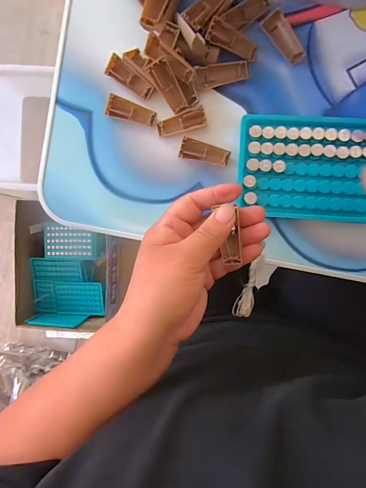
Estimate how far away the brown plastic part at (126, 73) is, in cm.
29.8
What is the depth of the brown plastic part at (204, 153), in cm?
29.7
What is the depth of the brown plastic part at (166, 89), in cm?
28.6
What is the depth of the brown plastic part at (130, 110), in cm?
29.9
